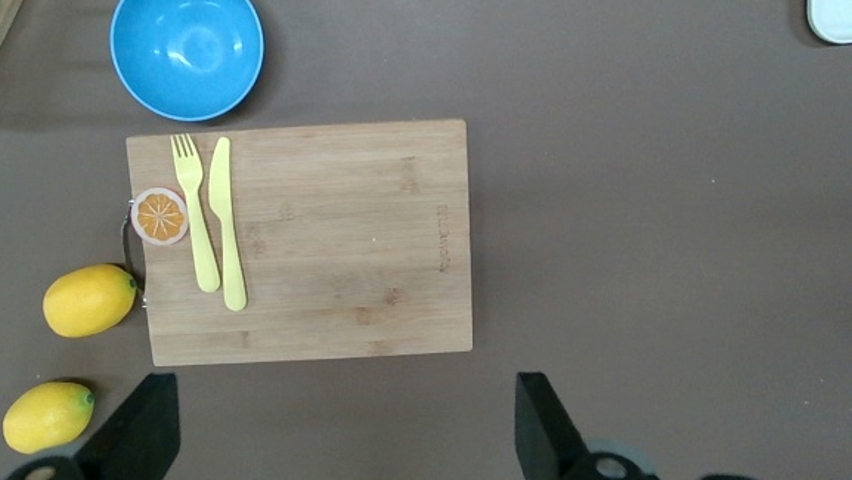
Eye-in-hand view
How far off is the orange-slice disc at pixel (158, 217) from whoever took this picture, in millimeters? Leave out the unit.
557
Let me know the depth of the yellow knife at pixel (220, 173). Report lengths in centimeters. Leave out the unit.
55.3
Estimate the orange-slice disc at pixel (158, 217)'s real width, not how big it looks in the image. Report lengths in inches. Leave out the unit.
2.1
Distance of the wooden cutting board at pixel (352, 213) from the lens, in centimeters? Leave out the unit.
56.4
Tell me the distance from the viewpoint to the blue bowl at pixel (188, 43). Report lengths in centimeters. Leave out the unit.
53.5
